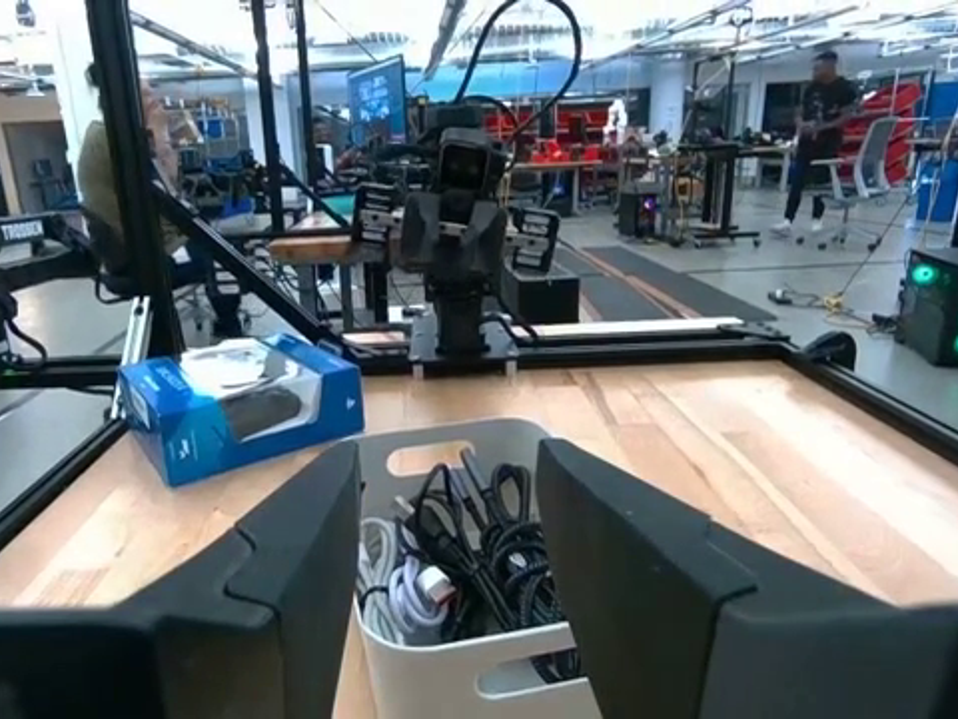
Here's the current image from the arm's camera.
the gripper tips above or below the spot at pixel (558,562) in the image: above
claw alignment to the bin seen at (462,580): 0.9 in to the right and 6.8 in down
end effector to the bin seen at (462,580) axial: 7.2 in
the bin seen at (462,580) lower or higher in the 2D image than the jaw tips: lower
